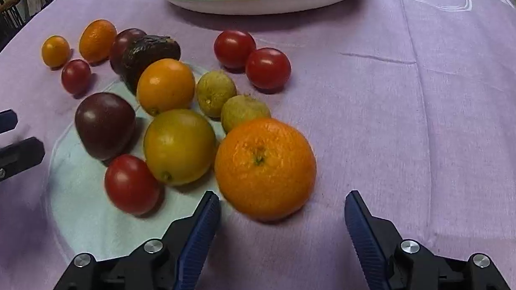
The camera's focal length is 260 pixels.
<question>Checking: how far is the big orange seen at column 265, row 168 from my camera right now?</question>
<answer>9.8 cm</answer>
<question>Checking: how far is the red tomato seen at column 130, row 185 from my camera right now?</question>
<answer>10.6 cm</answer>
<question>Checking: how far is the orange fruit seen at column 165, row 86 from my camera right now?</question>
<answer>13.6 cm</answer>
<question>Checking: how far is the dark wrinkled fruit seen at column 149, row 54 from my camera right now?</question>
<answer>14.7 cm</answer>
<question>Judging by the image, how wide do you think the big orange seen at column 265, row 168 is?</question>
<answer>4.4 cm</answer>
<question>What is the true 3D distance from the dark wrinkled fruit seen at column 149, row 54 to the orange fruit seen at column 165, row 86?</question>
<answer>3.2 cm</answer>
